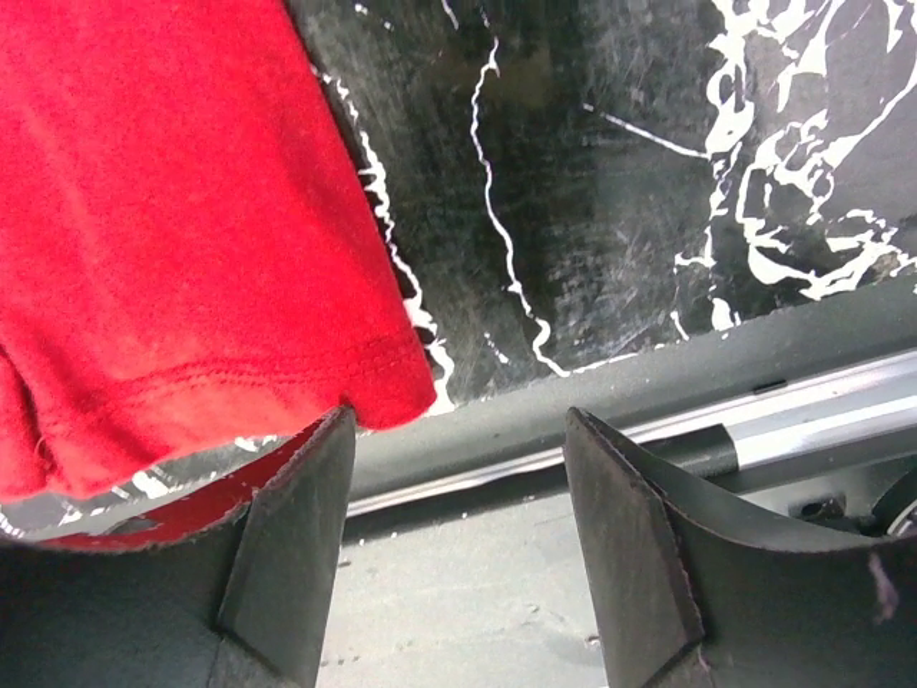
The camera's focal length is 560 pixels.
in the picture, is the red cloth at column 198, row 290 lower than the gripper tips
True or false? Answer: False.
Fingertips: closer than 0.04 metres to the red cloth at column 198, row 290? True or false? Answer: False.
